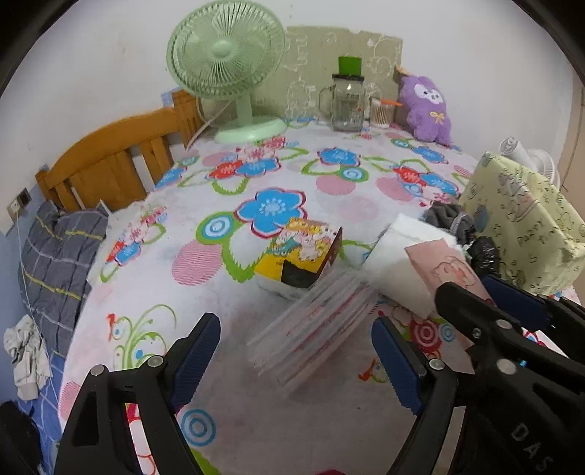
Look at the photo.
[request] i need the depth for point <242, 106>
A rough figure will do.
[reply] 0.42 meters
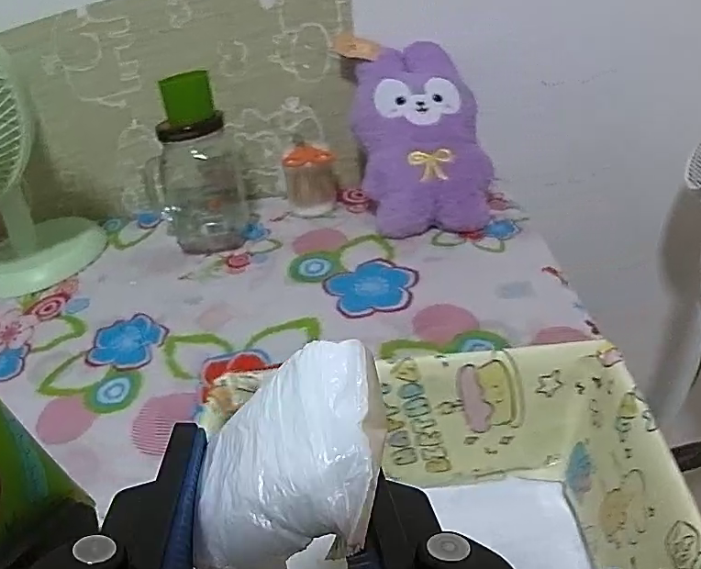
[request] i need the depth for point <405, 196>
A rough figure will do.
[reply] 0.56 meters
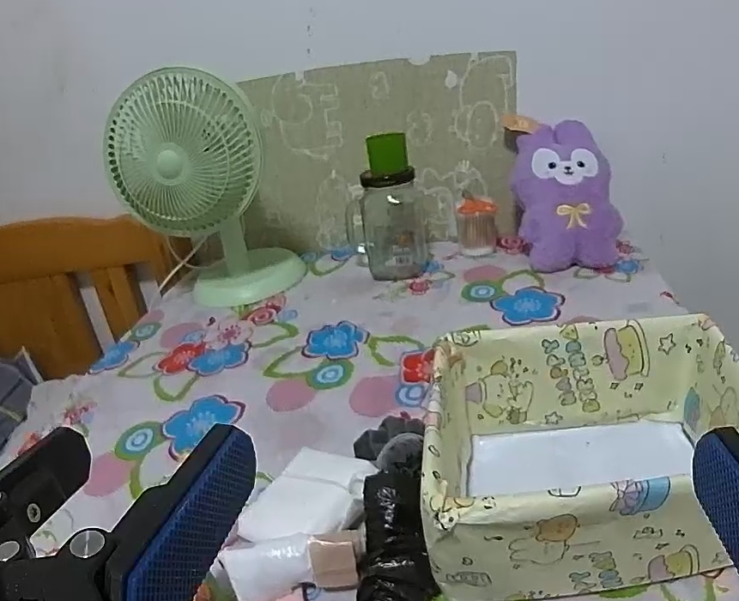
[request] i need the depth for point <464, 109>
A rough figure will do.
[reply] 0.73 meters
